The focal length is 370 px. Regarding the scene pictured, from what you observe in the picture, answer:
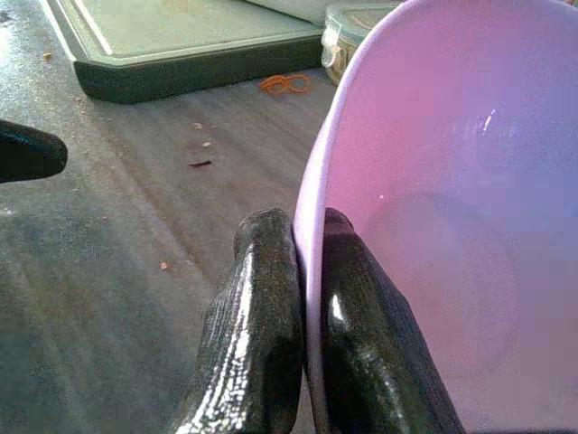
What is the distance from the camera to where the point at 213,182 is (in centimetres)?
18.3

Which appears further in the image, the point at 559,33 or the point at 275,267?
the point at 559,33

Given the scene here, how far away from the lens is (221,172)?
188 millimetres

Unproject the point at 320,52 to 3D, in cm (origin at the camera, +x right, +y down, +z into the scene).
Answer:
(2.3, -11.9, 26.8)

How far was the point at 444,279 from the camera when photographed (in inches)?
5.70

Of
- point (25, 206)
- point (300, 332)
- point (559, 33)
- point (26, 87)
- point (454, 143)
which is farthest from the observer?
point (26, 87)

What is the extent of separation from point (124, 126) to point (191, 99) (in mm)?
46

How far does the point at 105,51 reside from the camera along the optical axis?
0.745 ft

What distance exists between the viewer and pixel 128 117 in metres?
0.217

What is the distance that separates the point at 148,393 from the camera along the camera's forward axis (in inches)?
4.51

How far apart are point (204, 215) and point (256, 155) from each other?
0.050 m

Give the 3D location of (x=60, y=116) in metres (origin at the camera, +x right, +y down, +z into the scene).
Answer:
(-0.134, -0.058, 0.215)

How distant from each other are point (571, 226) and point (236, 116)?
17.7 cm

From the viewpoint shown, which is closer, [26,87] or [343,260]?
[343,260]

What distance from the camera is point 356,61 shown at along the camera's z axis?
0.075 m

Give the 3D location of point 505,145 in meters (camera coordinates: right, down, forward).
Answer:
(0.084, -0.027, 0.141)

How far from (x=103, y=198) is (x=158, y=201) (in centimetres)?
2.6

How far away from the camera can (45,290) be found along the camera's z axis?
13.7 cm

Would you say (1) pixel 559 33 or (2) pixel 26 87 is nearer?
(1) pixel 559 33

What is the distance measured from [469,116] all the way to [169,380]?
0.139 m

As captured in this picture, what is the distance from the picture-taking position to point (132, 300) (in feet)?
0.447

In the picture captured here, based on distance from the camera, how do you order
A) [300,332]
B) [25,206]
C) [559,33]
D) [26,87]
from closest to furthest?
1. [300,332]
2. [559,33]
3. [25,206]
4. [26,87]

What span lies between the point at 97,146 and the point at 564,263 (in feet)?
0.742
